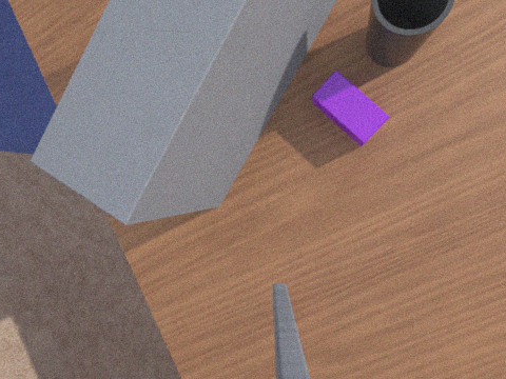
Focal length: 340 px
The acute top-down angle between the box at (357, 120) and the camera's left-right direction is 44°.
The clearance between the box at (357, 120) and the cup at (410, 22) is 28 mm.
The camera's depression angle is 78°.
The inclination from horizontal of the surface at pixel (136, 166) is 0°.
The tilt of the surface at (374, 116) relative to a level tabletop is 0°.
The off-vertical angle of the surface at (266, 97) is 0°.
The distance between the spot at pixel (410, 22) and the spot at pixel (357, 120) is 89 mm.
